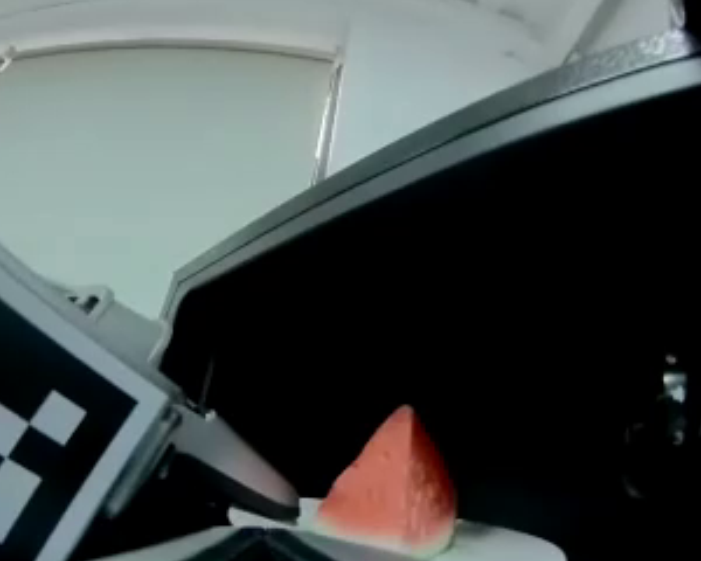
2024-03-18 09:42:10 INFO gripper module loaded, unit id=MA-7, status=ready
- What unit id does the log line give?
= The log line gives the unit id as MA-7.
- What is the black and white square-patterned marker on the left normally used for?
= It is normally used to help a camera track position and orientation.
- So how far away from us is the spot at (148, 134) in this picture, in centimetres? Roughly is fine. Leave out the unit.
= 110
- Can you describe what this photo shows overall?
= A red, watermelon-like wedge sits on a white surface at the bottom of the view, next to the tip of a gripper finger. A large dark area with a grey edge fills much of the background, with pale walls and a pale panel behind it. A black and white square-patterned marker is at the left.
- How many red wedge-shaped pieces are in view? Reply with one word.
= One
